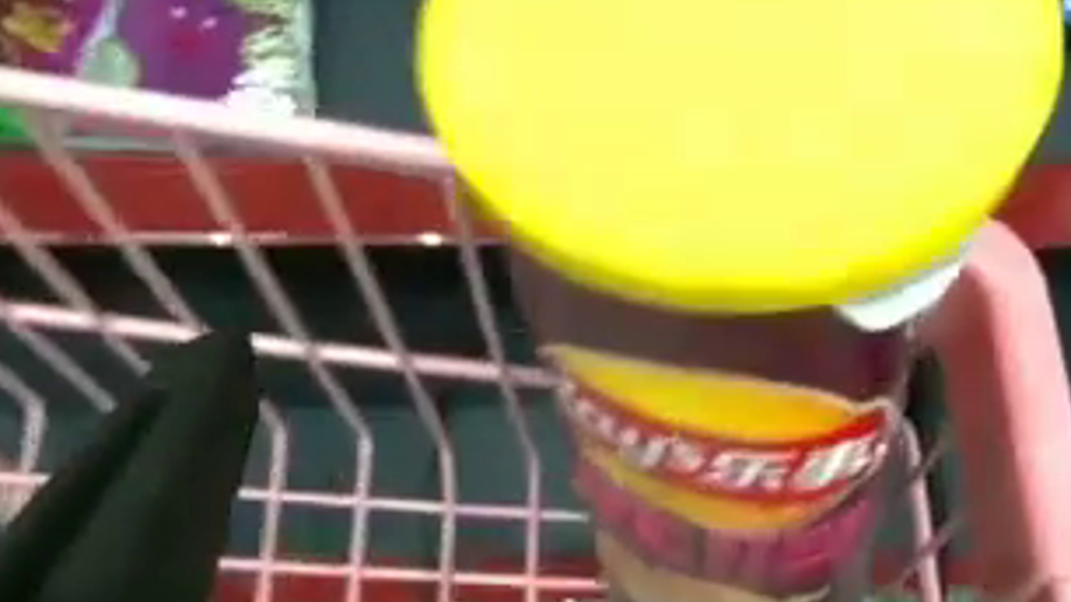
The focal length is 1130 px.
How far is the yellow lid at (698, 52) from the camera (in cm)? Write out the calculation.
True size ≈ 6.6 cm
Opposite edges: (421, 52), (1062, 52)
Apparent size = 1062 − 421 = 641 px
Distance from the camera = focal length × true size ÷ apparent size = 1130 × 6.6 ÷ 641 = 11.6 cm
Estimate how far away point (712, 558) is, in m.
0.171
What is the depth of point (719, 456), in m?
0.140
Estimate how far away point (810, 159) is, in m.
0.110
